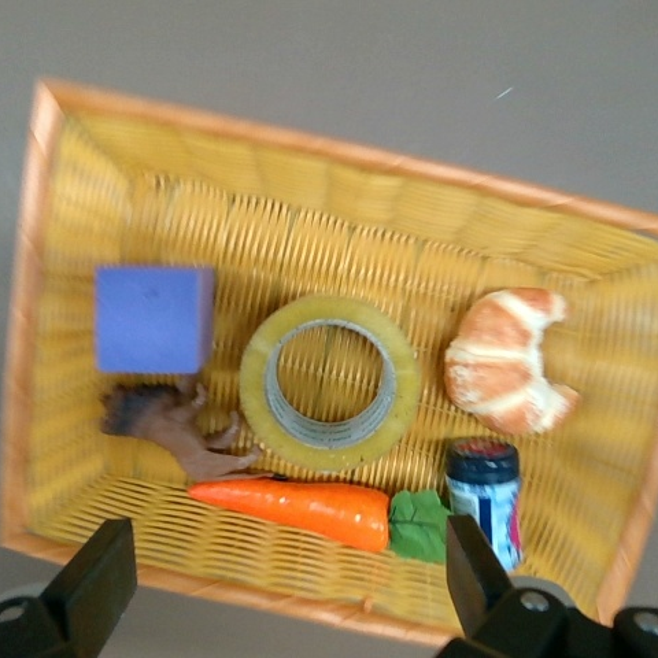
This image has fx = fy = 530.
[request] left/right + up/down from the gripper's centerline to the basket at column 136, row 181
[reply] Move 112 mm to the left and 136 mm up to align with the basket.
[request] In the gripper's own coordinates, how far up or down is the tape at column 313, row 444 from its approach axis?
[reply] The up/down offset of the tape at column 313, row 444 from the tool axis, in the gripper's own frame, is 30 mm down.
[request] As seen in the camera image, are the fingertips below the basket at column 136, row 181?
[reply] Yes.
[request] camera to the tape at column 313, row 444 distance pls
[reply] Close to 331 mm.
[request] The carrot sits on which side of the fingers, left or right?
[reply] The answer is right.
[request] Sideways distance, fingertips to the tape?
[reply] 4 mm to the right, more or less.
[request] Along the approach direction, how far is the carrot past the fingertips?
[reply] 180 mm or so.
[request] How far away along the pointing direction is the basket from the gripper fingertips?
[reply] 201 mm.
